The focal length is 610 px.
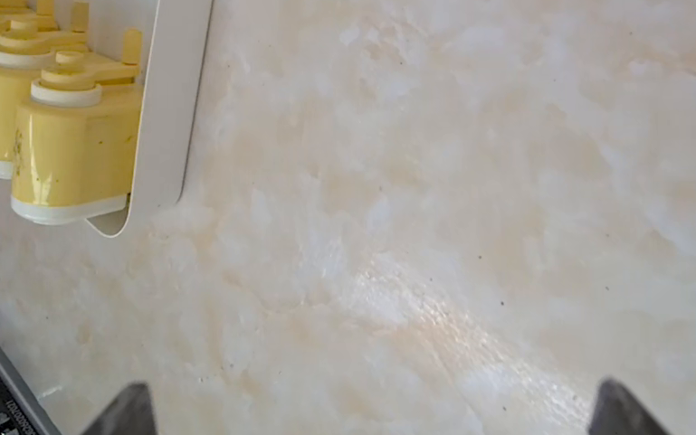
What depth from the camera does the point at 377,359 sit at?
0.32m

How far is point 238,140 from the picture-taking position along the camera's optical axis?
352mm

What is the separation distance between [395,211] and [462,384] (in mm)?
77

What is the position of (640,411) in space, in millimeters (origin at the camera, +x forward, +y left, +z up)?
(100, -46, -27)

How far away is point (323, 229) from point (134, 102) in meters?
0.13

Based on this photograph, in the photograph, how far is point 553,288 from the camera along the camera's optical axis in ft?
0.83

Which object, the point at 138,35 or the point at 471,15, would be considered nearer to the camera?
the point at 471,15

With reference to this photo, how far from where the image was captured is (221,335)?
39.1 centimetres

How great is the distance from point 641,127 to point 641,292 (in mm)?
57

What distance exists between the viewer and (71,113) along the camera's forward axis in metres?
0.33

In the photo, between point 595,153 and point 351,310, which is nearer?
point 595,153

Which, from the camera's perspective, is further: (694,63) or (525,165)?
(525,165)

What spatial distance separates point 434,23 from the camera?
259 millimetres

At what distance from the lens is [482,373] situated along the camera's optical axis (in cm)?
28.1

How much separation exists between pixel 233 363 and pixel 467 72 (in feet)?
0.73

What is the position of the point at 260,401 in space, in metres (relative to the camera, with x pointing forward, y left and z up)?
(0.379, 0.049, -0.093)

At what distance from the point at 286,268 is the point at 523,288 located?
0.447ft

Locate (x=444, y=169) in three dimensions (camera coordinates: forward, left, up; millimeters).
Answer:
(272, -44, 22)

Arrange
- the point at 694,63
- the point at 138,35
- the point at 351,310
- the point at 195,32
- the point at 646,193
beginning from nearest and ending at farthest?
the point at 694,63 → the point at 646,193 → the point at 351,310 → the point at 195,32 → the point at 138,35

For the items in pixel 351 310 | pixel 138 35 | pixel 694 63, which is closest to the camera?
pixel 694 63

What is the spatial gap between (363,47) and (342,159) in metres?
0.05

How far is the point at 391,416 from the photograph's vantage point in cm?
31.9

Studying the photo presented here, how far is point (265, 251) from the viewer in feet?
1.16
